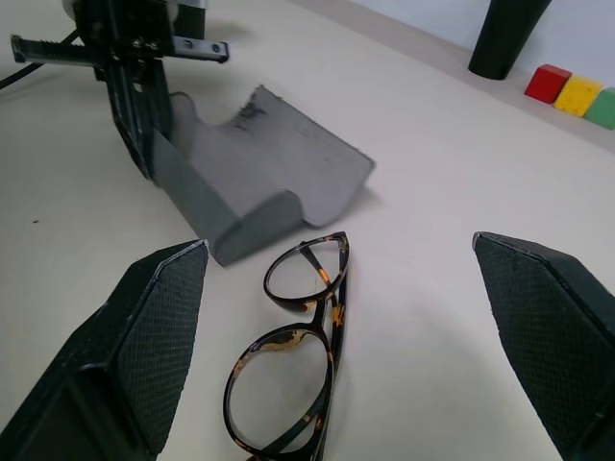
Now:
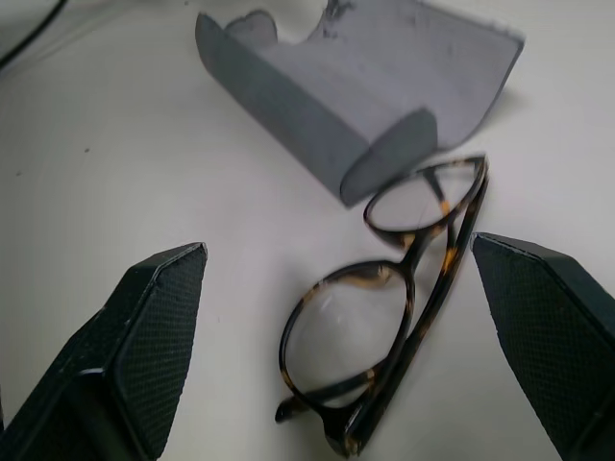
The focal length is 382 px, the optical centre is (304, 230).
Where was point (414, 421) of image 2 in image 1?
out of view
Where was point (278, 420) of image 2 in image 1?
out of view
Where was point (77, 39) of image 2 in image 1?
[33, 97]
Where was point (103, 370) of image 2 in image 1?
on the gripper
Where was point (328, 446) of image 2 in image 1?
out of view
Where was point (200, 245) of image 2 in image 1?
on the gripper
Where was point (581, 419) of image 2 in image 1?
on the gripper
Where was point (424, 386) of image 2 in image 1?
out of view
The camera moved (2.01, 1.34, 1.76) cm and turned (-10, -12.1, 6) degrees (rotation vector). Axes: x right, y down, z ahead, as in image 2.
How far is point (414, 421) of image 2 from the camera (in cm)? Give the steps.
Same point in image 1: out of view, so can't triangulate
Depth ≈ 11.6 cm
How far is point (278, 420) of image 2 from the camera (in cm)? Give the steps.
Same point in image 1: out of view, so can't triangulate
Depth ≈ 12.2 cm
